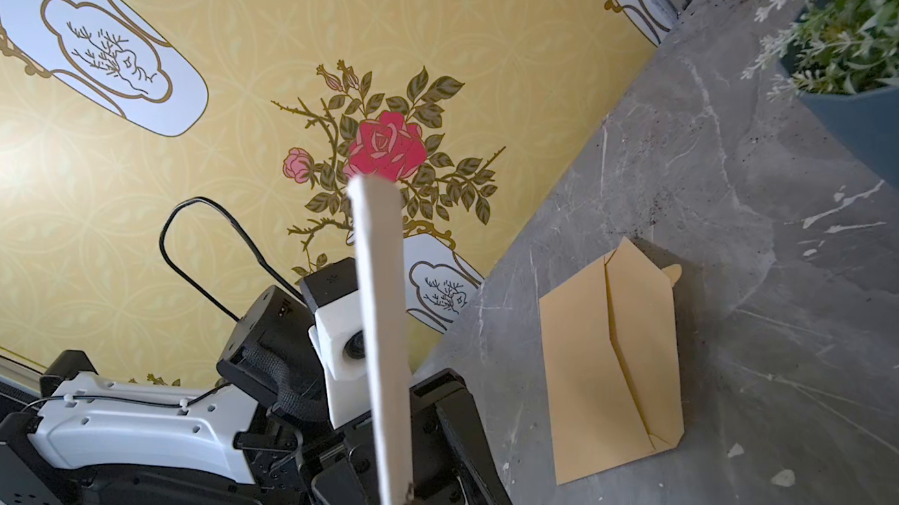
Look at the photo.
How long does the envelope measure from end to end? Measure in cm.
Answer:
20.8 cm
Can you tell how far the envelope is from the camera? Measure in cm.
Answer:
41.9 cm
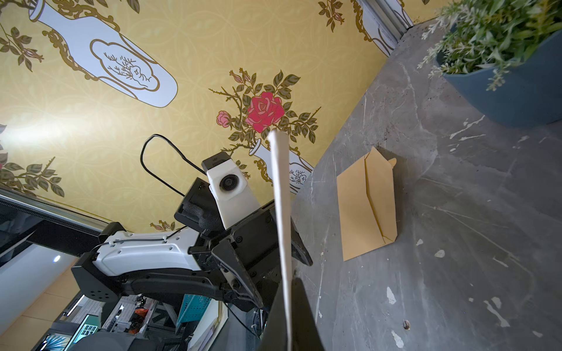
Can you tell how far the envelope is from the camera? Measure in cm.
Answer:
42.8 cm
